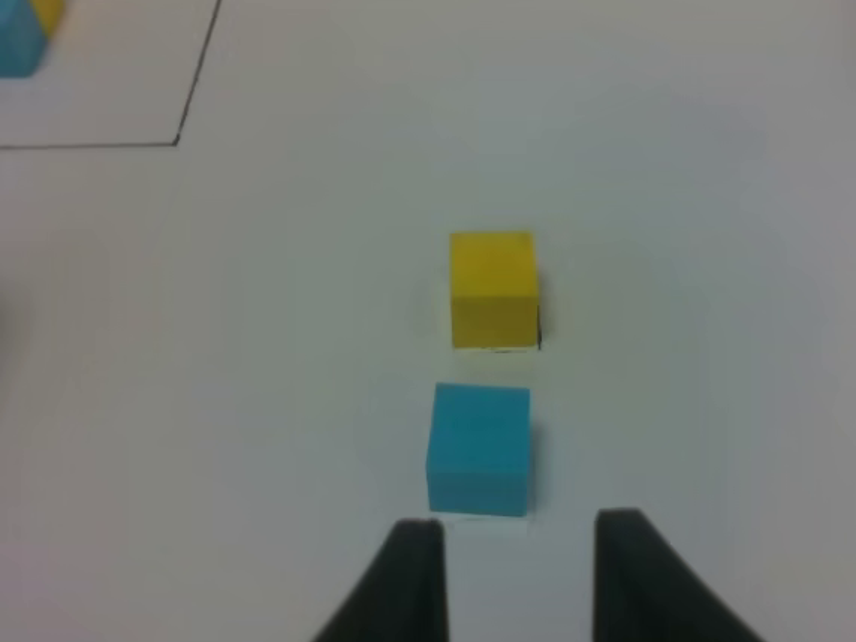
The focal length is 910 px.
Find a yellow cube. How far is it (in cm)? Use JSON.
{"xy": [493, 288], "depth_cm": 41.8}
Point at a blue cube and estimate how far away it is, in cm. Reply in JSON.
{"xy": [481, 451], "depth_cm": 36.6}
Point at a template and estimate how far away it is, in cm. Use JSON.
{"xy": [20, 15], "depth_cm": 57.5}
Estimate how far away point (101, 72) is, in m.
0.58
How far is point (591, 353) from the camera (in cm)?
44.7
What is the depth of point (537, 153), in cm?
53.9
